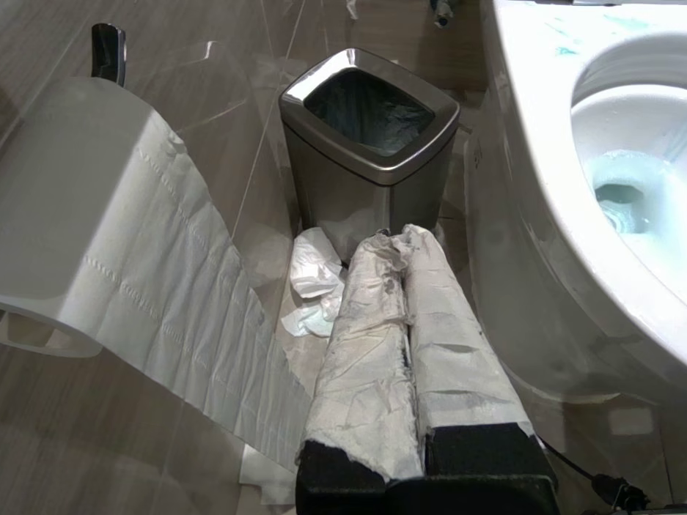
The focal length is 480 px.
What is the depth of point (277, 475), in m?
0.65
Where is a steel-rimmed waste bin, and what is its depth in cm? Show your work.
Pixel: (367, 118)
Edges: (291, 166), (454, 134)
Size in the image = sqrt((454 - 291)**2 + (166 - 134)**2) = 166 px
Actual size ~ 24.3 cm
Distance from the camera = focal length * actual size / size in the image = 480 * 24.3 / 166 = 70.3 cm
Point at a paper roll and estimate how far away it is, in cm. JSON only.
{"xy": [90, 250], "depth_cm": 16.7}
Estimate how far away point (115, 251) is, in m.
0.18
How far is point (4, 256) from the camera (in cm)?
15.4
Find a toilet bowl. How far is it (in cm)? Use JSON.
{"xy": [641, 154], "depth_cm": 62.5}
